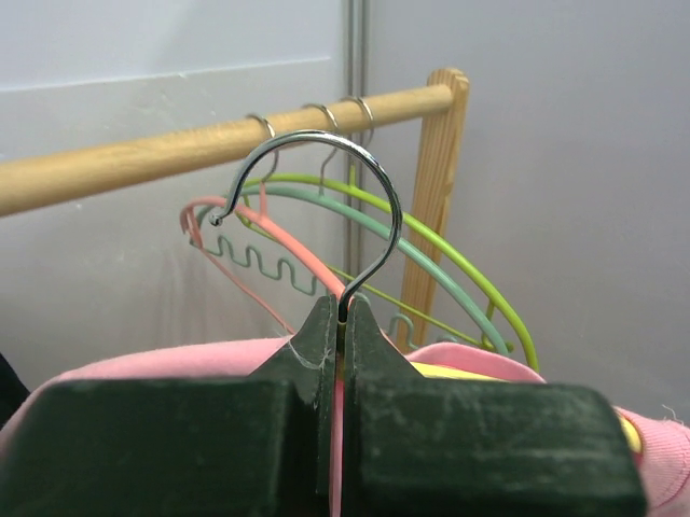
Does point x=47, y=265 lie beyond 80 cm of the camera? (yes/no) no
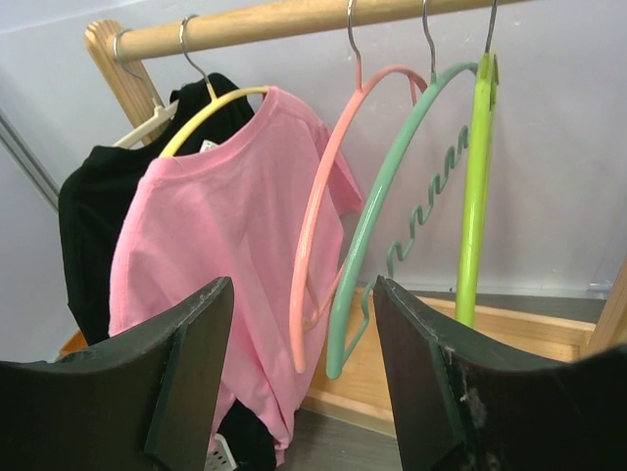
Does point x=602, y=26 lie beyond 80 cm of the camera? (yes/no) no
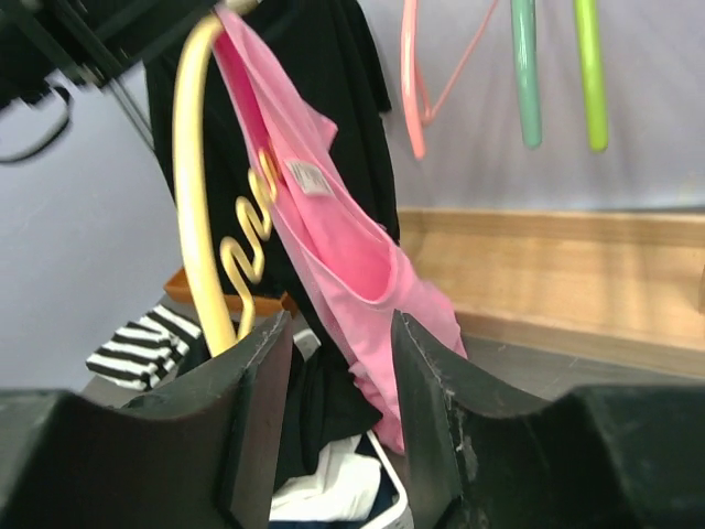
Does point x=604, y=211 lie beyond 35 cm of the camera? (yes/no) yes
